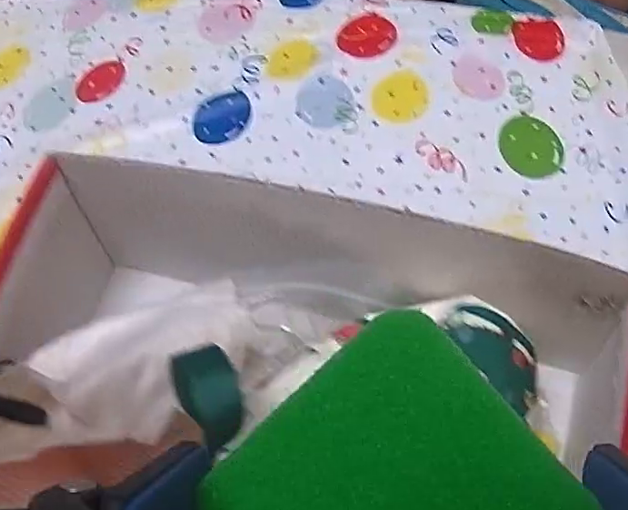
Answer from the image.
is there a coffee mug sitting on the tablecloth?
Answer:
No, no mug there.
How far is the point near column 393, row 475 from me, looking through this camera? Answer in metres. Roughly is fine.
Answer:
0.12 metres
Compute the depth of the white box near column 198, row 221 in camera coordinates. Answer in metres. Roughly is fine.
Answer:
0.32 metres
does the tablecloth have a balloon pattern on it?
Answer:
Yes, it's printed with colorful balloons.
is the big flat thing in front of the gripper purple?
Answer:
No, it's green.
